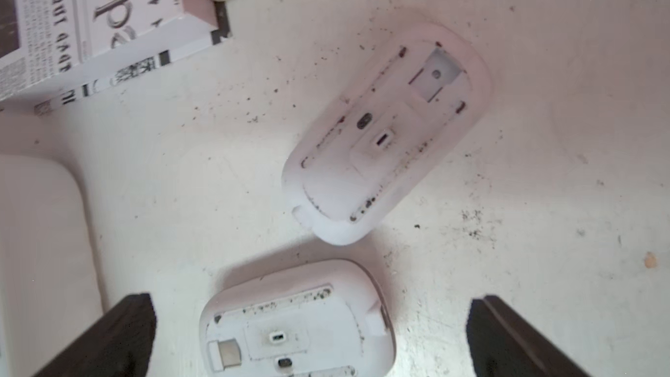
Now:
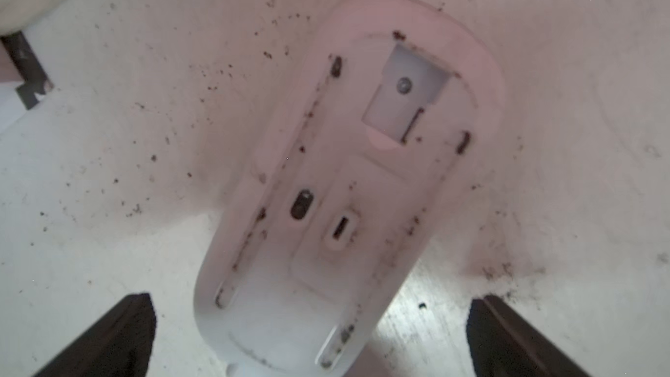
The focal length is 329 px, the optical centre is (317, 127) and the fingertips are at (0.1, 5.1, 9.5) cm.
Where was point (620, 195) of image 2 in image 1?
[558, 183]
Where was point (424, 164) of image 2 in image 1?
[437, 114]
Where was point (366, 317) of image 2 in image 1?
[384, 196]
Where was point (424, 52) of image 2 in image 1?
[449, 55]
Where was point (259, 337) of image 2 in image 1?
[319, 191]
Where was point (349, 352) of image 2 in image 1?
[368, 216]
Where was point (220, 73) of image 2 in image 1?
[331, 51]
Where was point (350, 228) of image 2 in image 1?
[387, 140]
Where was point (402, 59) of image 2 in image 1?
[438, 60]
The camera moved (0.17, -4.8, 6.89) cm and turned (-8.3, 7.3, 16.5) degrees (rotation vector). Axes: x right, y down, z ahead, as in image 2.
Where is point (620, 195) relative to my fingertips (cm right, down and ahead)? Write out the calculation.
Match in image 1: (558, 183)
Lens distortion: small
Without the rotation = (558, 183) rotated by (8.3, -7.3, -16.5) degrees = (498, 74)
Disparity in x = 498 - 620 = -122 px
Pixels from centre = 498 - 317 = 181 px
Depth = (focal length * move right - pixels from centre * move ahead) / disparity = (329 * 0.17 - 181 * 6.89) / (-122) = (55.93 - 1247.09) / (-122) = -1191.16 / (-122) = 9.8 cm
Right of the camera = (x - centre x) * depth / focal length = (620 - 317) * 9.8 / 329 = 9.0 cm
Down from the camera = (y - centre y) * depth / focal length = (195 - 127) * 9.8 / 329 = 2.0 cm
From the fingertips = (right, down, depth) - fingertips = (9.0, 2.0, 9.8) - (0.1, 5.1, 9.5) = (8.9, -3.1, 0.3) cm
Would the fingertips close on that exact spot? no
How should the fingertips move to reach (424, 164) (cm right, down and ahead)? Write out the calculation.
Match in image 1: (437, 114)
Lens distortion: small
Without the rotation = (437, 114) rotated by (8.3, -7.3, -16.5) degrees = (379, 40)
Disparity in y = 40 - 164 = -124 px
Pixels from centre = 40 - 127 = -87 px
Depth = (focal length * move down - pixels from centre * move ahead) / disparity = (329 * (-4.8) - (-87) * 6.89) / (-124) = (-1579.2 - (-599.43)) / (-124) = -979.77 / (-124) = 7.9 cm
Right of the camera = (x - centre x) * depth / focal length = (424 - 317) * 7.9 / 329 = 2.6 cm
Down from the camera = (y - centre y) * depth / focal length = (164 - 127) * 7.9 / 329 = 0.9 cm
From the fingertips = (right, down, depth) - fingertips = (2.6, 0.9, 7.9) - (0.1, 5.1, 9.5) = (2.5, -4.2, -1.6) cm
Would the fingertips close on that exact spot? no
